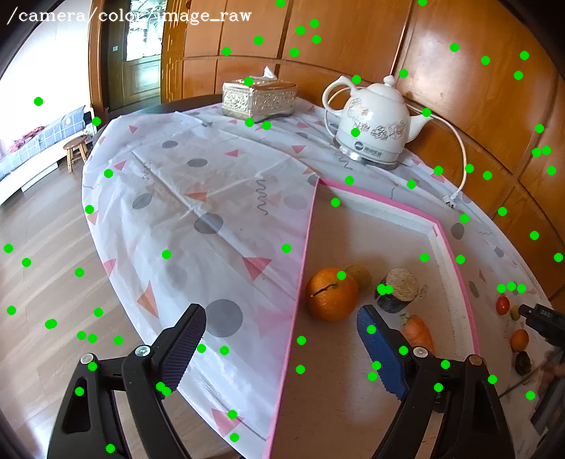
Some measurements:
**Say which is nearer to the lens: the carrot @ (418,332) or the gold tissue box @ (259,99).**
The carrot

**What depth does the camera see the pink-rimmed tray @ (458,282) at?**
7.2 in

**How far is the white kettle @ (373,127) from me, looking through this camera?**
13.1 in

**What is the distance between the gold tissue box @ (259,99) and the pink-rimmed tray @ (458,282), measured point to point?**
19.9 in

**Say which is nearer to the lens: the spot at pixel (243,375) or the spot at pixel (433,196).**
The spot at pixel (243,375)

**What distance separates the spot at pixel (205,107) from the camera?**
20.3 in

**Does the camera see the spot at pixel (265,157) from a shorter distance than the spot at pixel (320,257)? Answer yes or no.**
No

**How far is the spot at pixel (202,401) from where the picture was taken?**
4.9 in

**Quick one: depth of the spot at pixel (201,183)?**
10.2 in

